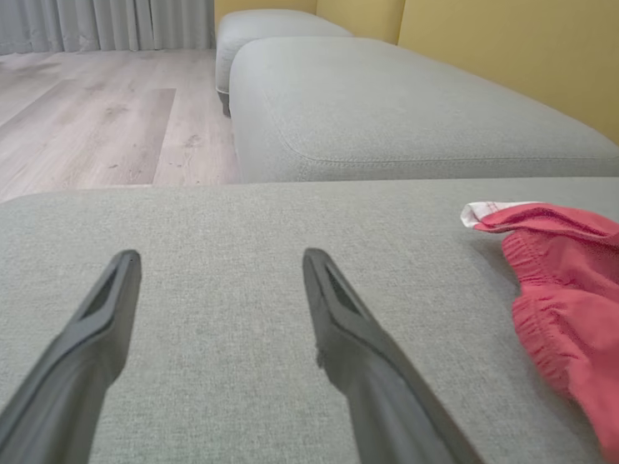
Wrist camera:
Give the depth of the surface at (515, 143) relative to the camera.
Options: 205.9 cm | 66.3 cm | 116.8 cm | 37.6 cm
66.3 cm
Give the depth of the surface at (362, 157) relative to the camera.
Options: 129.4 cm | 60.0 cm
60.0 cm
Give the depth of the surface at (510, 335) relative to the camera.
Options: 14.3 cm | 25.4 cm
25.4 cm
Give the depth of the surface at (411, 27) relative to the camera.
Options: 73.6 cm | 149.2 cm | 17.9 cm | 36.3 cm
149.2 cm
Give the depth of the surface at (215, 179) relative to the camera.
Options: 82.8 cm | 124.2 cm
124.2 cm
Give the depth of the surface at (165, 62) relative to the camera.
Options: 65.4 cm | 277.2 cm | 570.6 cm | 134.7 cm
277.2 cm
